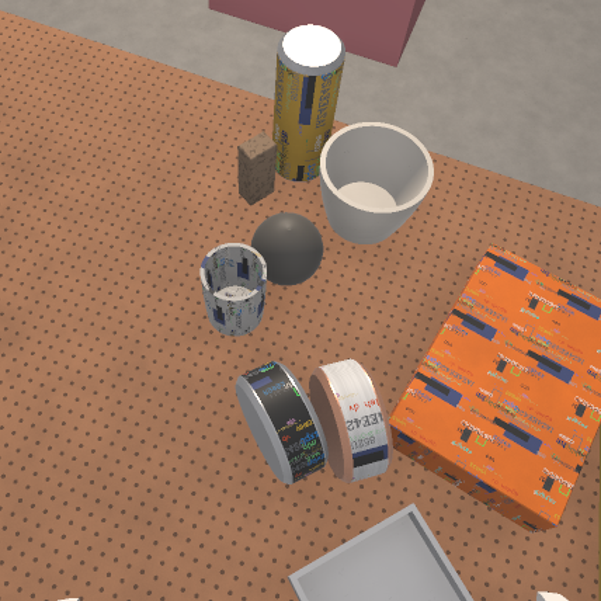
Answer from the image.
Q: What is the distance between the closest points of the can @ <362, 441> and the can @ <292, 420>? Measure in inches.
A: About 0.2 inches
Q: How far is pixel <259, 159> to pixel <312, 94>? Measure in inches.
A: About 2.7 inches
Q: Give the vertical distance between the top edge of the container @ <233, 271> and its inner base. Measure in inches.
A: About 2.4 inches
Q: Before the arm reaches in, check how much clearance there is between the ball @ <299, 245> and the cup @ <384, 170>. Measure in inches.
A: About 0.8 inches
